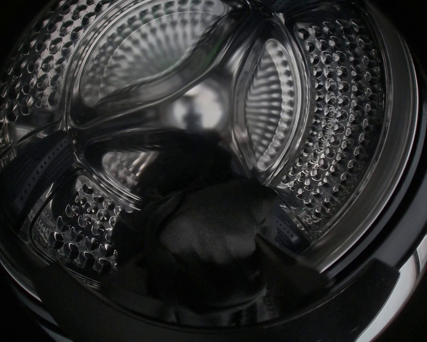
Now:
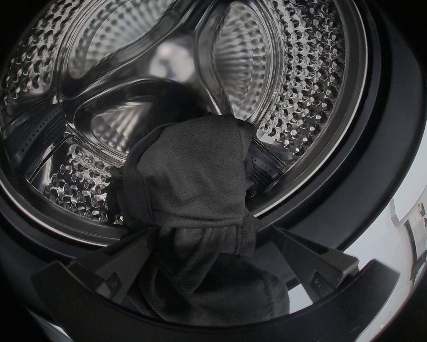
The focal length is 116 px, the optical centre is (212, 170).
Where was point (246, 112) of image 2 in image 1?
[268, 160]
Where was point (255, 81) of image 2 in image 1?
[280, 130]
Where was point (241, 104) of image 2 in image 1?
[264, 153]
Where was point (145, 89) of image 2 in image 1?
[167, 135]
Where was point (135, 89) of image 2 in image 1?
[155, 134]
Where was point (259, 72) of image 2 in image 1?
[286, 121]
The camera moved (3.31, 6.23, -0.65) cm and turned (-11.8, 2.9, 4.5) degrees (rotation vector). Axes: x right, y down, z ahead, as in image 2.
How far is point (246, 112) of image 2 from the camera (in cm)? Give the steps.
Match in image 1: (268, 160)
Lens distortion: too large to triangulate
Depth by eye ≈ 27.1 cm
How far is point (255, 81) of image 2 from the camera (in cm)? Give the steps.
Match in image 1: (280, 130)
Lens distortion: too large to triangulate
Depth by eye ≈ 22.3 cm
